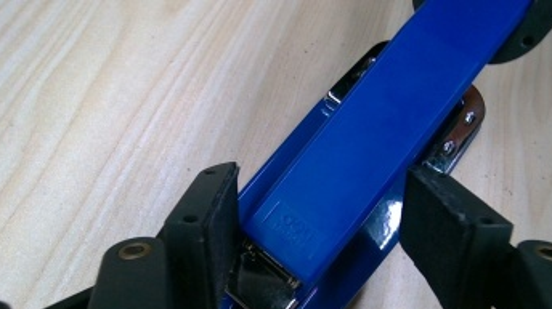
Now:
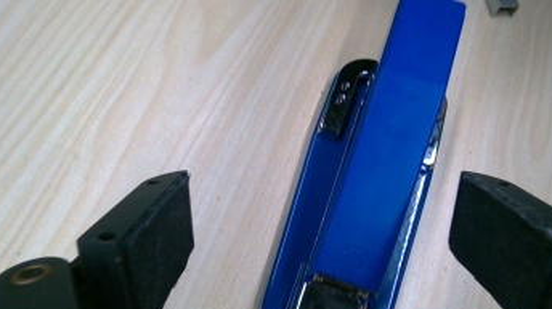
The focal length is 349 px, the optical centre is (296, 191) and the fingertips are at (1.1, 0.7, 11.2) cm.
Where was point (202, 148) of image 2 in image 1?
[169, 113]
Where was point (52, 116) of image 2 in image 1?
out of view
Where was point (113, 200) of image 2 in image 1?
[58, 176]
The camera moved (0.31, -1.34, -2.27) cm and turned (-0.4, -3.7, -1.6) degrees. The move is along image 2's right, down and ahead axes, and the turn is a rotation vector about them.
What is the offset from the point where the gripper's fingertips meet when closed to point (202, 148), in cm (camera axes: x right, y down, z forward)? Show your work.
Match in image 1: (169, 113)
Lens distortion: small
Corrected for the turn = (169, 113) rotated by (0.4, 3.7, 1.6) degrees = (196, 109)
Disparity in y = 109 - 148 = -39 px
Pixels from centre = 109 - 191 = -82 px
Depth = (focal length * move down - pixels from centre * move ahead) / disparity = (349 * (-1.34) - (-82) * (-2.27)) / (-39) = (-467.66 - 186.14) / (-39) = -653.8 / (-39) = 16.8 cm
Right of the camera = (x - centre x) * depth / focal length = (202 - 296) * 16.8 / 349 = -4.5 cm
Down from the camera = (y - centre y) * depth / focal length = (148 - 191) * 16.8 / 349 = -2.1 cm
Offset = (right, down, depth) - fingertips = (-4.5, -2.1, 16.8) - (1.1, 0.7, 11.2) = (-5.6, -2.8, 5.6) cm
Would closing now pinch that exact spot? no
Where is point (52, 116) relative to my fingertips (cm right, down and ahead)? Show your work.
Match in image 1: out of view, so can't triangulate
Depth ~ 16.7 cm
Right of the camera ~ -11.9 cm
Down from the camera ~ -3.7 cm
Offset = (right, down, depth) - fingertips = (-11.9, -3.7, 16.7) - (1.1, 0.7, 11.2) = (-13.0, -4.4, 5.5) cm
Would closing now pinch that exact spot? no
